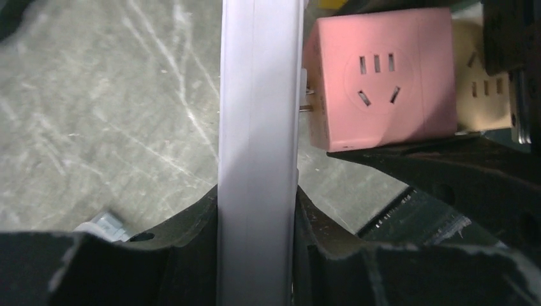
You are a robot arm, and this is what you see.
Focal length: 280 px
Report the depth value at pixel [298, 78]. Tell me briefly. That's 0.102 meters.
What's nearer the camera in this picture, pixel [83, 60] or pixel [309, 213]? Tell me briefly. Pixel [309, 213] is in front.
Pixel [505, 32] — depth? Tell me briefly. Estimated at 0.107 meters.
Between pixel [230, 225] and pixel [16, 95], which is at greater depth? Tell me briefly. Pixel [16, 95] is further away.
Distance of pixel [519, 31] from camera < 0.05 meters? No.
